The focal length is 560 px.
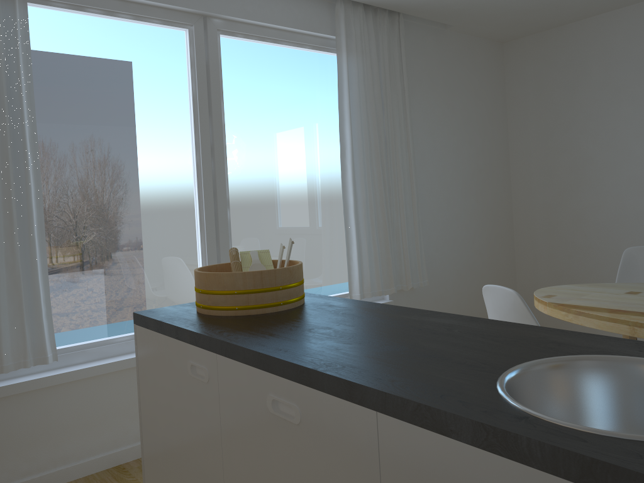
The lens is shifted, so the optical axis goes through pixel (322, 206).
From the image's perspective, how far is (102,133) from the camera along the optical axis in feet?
9.78

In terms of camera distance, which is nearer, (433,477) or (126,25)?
(433,477)

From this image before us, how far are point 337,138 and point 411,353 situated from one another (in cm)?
293

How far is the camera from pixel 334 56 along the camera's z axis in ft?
13.2

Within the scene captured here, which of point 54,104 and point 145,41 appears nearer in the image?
point 54,104

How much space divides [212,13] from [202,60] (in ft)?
0.94

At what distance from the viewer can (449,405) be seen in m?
0.89

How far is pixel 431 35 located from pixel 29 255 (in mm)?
3430

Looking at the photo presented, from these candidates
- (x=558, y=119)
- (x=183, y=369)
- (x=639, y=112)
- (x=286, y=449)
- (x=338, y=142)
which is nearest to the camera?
(x=286, y=449)

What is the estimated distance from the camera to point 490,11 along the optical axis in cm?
430

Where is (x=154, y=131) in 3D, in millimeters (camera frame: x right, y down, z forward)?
(-953, -424, 3165)

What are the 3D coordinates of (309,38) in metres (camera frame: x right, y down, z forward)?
(-0.09, -1.16, 3.85)

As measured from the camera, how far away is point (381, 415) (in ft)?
3.24

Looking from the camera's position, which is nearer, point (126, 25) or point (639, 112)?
point (126, 25)

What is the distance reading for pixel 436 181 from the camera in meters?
4.56

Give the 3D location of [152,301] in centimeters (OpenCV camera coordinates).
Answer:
(-95, 53, 313)

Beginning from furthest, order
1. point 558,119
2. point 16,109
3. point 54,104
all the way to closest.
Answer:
point 558,119 > point 54,104 > point 16,109

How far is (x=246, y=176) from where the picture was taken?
3534 mm

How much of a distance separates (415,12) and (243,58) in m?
1.49

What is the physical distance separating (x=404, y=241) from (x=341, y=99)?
1148mm

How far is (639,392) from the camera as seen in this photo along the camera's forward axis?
1060 millimetres

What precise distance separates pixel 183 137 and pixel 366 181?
133 centimetres

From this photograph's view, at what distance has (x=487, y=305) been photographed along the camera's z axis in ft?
8.13
